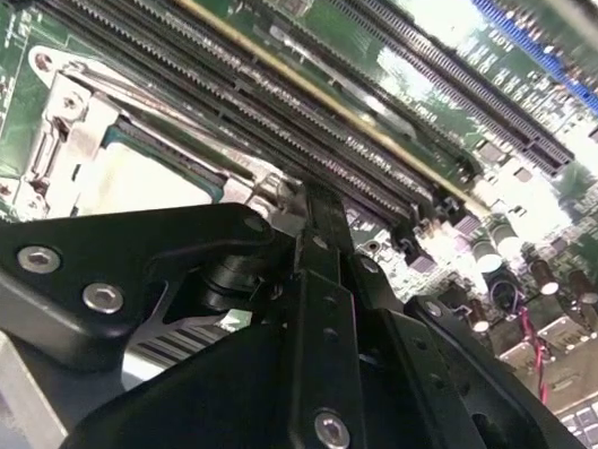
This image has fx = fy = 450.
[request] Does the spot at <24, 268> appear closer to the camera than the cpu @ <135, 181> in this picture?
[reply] yes
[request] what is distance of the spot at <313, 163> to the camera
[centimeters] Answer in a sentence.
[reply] The distance from the camera to the spot at <313, 163> is 15.0 centimeters.
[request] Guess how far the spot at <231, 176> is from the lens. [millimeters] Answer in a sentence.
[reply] From where the picture was taken, the spot at <231, 176> is about 153 millimeters away.
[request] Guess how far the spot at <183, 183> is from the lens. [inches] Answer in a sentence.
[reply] The spot at <183, 183> lies at roughly 6.0 inches from the camera.
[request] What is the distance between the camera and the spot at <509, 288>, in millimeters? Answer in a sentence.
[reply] The z-distance from the camera to the spot at <509, 288> is 166 millimeters.
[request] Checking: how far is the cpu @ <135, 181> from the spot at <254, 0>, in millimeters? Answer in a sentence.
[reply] A straight line from the cpu @ <135, 181> to the spot at <254, 0> would be 70 millimeters long.
